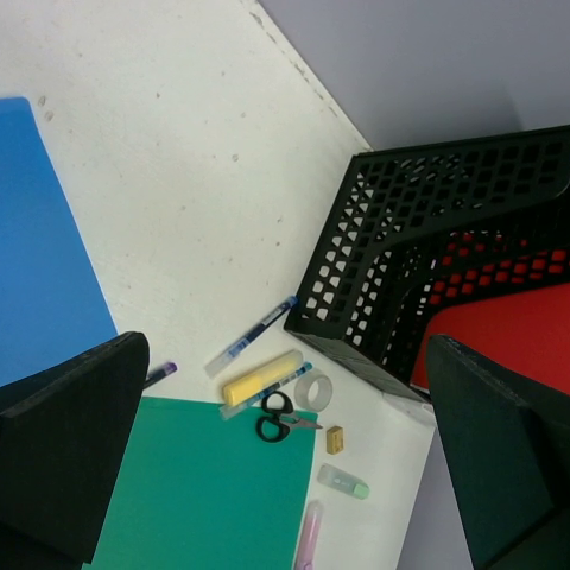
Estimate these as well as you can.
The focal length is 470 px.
If the image were flipped top to bottom before planning, on which side, left or right, would the blue folder at (13,305) appear?

left

Using a heat-style depth colormap where near is light and far is dark, would the tape roll or the blue folder at (13,305) be the darker patch? Answer the tape roll or the blue folder at (13,305).

the tape roll

Tapping the tape roll on its right side as the camera sees it: will that move the tape roll away from the green folder at (209,498)?

no

From the camera's view, if a tape measure were pulled out from the gripper to reach the blue folder at (13,305), which way would it extend, left or right?

left

Sliding the tape roll toward the green folder at (209,498)? Push it right or left, as the camera sees it?

left

